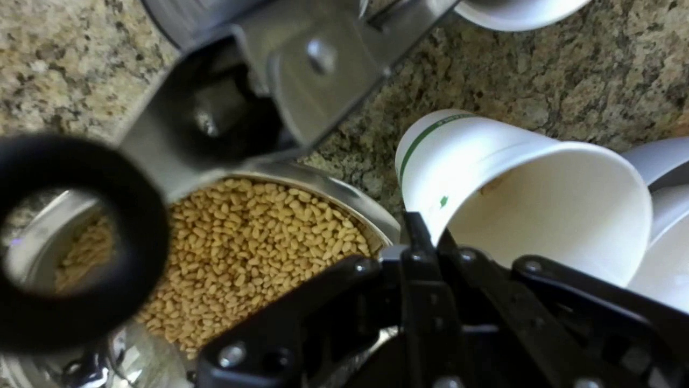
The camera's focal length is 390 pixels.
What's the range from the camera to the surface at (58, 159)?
About 1.6 inches.
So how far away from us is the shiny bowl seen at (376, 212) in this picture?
About 8.2 inches.
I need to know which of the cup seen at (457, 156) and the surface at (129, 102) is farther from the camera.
The surface at (129, 102).
